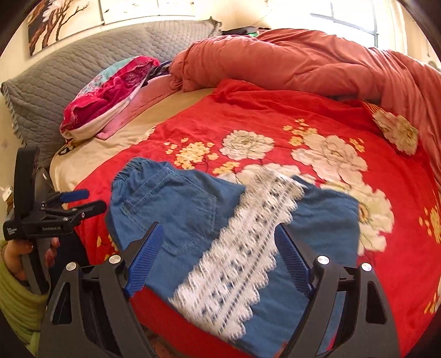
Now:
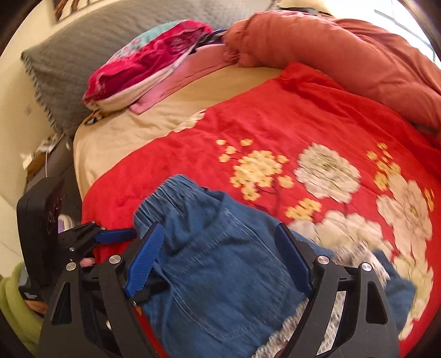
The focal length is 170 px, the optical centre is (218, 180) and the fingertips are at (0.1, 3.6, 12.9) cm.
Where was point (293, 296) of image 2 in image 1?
[221, 209]
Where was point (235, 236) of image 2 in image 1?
[174, 180]
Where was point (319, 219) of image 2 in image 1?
[238, 170]
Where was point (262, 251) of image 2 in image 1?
[193, 187]
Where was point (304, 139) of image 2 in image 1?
[227, 130]
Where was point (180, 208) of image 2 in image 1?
[139, 169]
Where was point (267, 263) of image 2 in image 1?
[198, 195]
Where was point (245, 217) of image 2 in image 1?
[181, 172]
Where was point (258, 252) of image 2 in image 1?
[191, 189]
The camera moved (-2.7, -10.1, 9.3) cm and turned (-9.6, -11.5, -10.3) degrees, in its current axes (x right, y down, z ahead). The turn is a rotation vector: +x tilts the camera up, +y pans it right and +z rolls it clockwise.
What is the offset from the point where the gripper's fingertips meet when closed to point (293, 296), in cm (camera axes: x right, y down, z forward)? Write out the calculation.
Match in image 1: (221, 209)
Lens distortion: too large to triangulate
Estimated depth ≈ 11.8 cm
Right of the camera ≈ 6.9 cm
Down from the camera ≈ 10.6 cm
From the fingertips = (right, down, depth) - fingertips = (6.9, 10.6, 11.8) - (0.1, 3.6, 12.9) = (6.8, 7.0, -1.1) cm
Would the fingertips close on that exact spot? no
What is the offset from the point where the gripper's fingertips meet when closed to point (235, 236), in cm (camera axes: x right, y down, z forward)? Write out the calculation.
Match in image 1: (174, 180)
Lens distortion: small
Corrected for the turn = (174, 180) rotated by (9.6, 11.5, 10.3) degrees = (212, 147)
Parallax in y = 147 - 236 = -89 px
Pixels from centre = 147 - 180 = -33 px
Depth = (focal length · move down - pixels from centre · move ahead) / parallax = (170 · (-10.1) - (-33) · 9.3) / (-89) = (-1717 - (-306.9)) / (-89) = -1410.1 / (-89) = 15.8 cm
Right of the camera ≈ 1.7 cm
Down from the camera ≈ 5.4 cm
From the fingertips = (right, down, depth) - fingertips = (1.7, 5.4, 15.8) - (0.1, 3.6, 12.9) = (1.6, 1.8, 2.9) cm
Would the fingertips close on that exact spot? no
